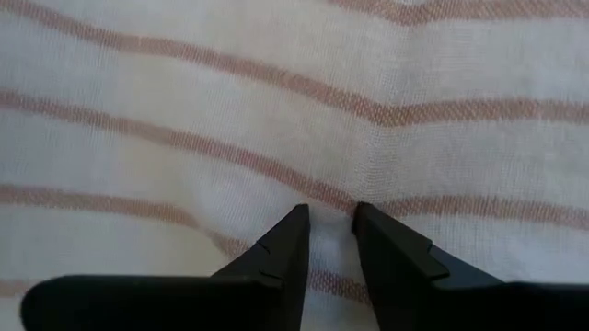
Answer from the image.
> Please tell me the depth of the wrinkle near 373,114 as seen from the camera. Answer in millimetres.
Roughly 101mm.
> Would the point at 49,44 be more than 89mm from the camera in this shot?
Yes.
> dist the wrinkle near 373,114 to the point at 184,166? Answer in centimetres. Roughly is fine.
Roughly 7cm.
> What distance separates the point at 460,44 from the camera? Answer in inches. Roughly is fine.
Roughly 4in.
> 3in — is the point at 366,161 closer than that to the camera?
No.
